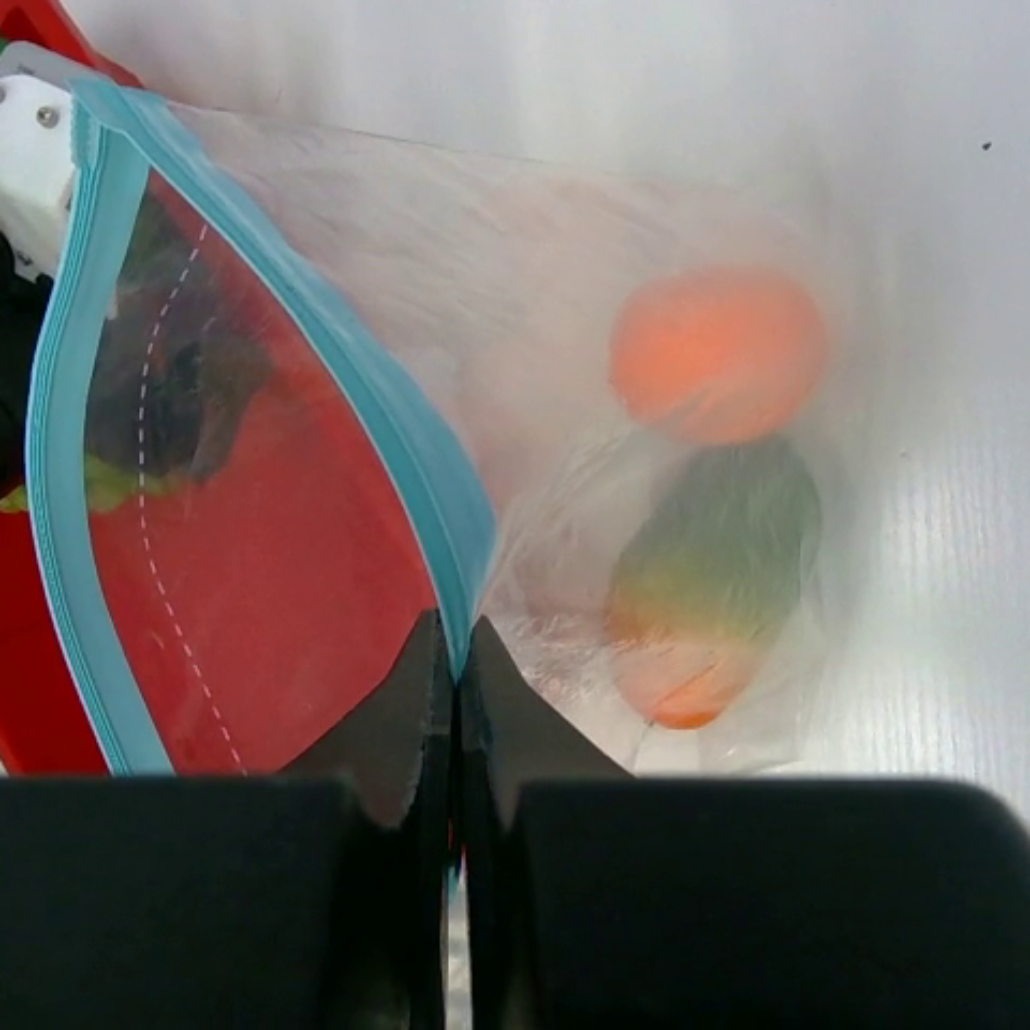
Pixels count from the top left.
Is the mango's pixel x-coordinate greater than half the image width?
yes
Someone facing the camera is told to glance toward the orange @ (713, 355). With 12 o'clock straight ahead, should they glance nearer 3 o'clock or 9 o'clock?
9 o'clock
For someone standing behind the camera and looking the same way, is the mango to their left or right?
right
